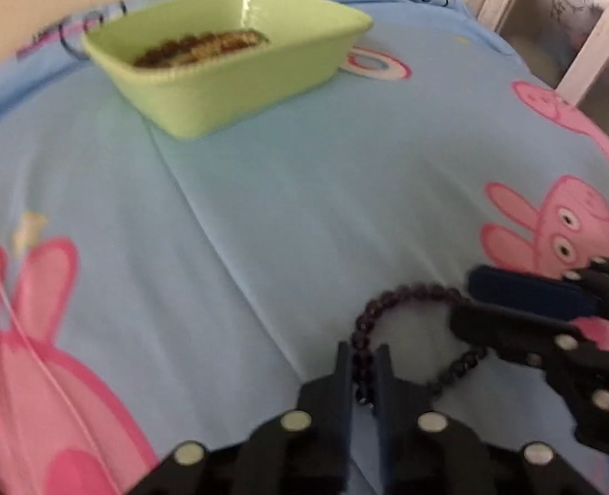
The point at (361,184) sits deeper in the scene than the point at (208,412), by 68 millimeters.
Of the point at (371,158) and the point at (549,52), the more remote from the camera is the point at (549,52).
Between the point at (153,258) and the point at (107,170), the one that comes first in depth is the point at (153,258).
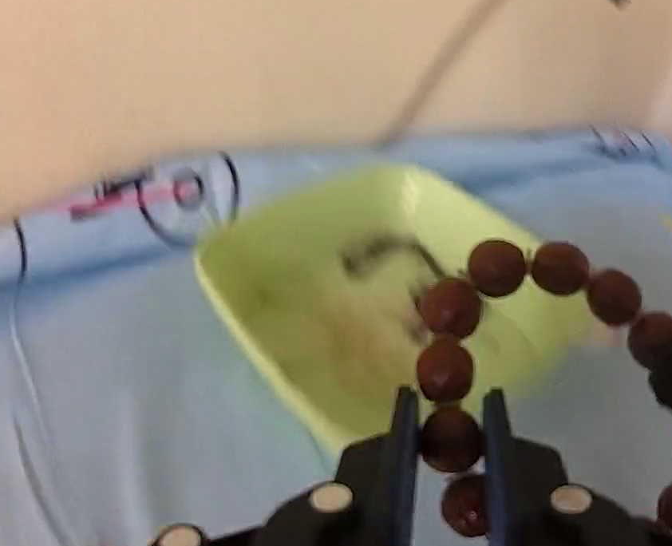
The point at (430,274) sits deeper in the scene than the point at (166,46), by 47 millimeters.
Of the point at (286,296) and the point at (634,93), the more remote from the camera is the point at (634,93).
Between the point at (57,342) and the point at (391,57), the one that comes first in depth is the point at (57,342).
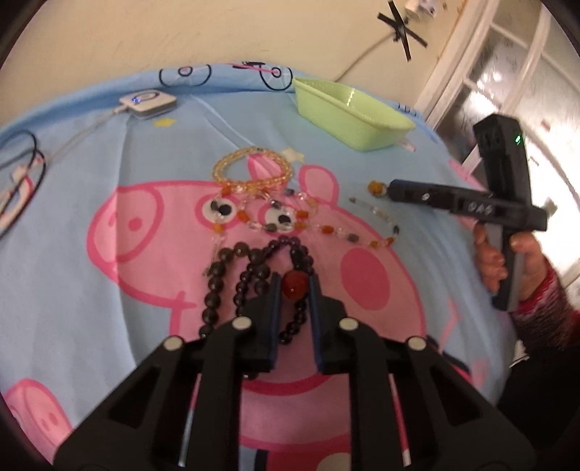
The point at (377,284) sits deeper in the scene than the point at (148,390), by 105 millimeters.
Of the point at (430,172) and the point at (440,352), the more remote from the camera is the point at (430,172).
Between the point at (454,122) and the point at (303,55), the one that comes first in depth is the point at (303,55).
